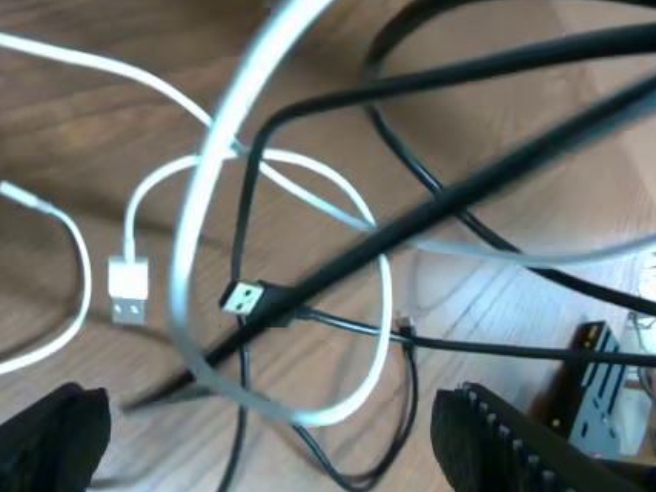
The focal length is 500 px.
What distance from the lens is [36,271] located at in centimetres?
22.6

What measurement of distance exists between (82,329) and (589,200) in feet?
2.07

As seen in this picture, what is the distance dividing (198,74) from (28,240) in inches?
5.98

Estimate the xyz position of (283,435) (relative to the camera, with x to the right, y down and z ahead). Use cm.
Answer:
(-2.7, 11.3, 29.8)

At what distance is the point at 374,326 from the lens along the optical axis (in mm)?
366

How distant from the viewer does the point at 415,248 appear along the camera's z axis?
41.8 centimetres

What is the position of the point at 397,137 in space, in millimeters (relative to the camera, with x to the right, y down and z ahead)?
(56, -91, 425)

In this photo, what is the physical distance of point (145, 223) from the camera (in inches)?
10.55

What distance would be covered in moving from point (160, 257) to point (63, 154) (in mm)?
74

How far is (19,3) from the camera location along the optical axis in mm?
247

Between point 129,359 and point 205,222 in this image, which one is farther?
point 205,222

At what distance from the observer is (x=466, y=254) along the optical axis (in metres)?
0.46

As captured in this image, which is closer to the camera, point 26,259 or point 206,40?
point 26,259

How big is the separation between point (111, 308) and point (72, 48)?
0.15 metres

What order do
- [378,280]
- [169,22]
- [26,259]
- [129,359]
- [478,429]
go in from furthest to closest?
[378,280]
[169,22]
[129,359]
[26,259]
[478,429]

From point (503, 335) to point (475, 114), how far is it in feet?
0.74

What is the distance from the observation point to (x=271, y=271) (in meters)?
0.32

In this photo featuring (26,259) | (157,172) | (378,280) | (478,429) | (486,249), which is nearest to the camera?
(478,429)

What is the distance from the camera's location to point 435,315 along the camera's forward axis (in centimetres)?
41.5

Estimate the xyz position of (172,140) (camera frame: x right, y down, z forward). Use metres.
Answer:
(-0.094, -0.063, 0.291)

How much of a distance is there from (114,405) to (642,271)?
719 millimetres

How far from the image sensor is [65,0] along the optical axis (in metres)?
0.26

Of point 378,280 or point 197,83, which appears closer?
point 197,83
